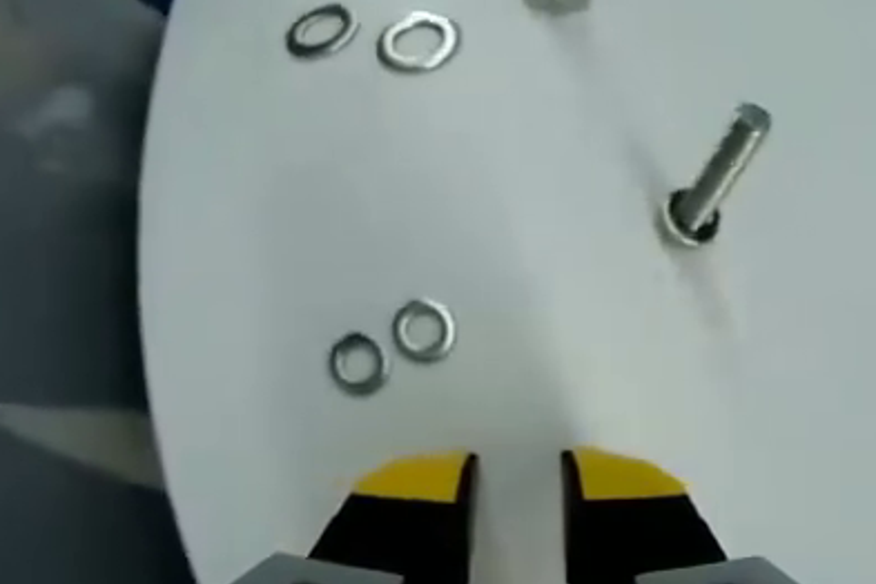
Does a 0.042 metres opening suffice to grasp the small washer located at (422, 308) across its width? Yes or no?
yes
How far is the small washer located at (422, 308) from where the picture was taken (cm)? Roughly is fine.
Maybe 14 centimetres.
